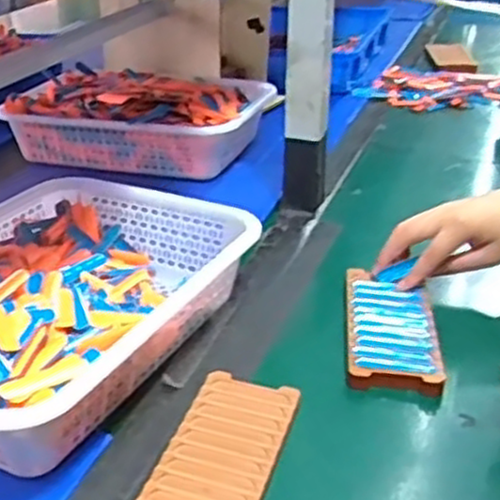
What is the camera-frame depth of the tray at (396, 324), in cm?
67.3
